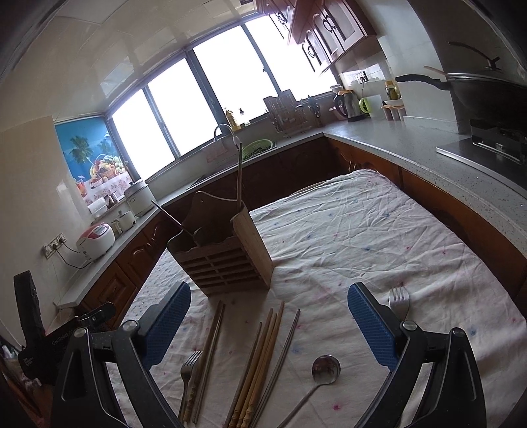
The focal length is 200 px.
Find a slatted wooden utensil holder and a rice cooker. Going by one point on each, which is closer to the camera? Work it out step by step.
Slatted wooden utensil holder: at (238, 263), depth: about 31.8 cm
Rice cooker: at (140, 198), depth: about 158.8 cm
Depths: 31.8 < 158.8
Closer to the camera: slatted wooden utensil holder
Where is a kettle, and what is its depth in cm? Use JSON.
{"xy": [346, 101], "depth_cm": 118.4}
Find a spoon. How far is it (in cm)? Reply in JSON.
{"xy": [324, 370], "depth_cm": 16.7}
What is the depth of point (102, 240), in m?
1.042
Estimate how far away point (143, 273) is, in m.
1.175
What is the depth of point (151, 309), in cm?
8.1
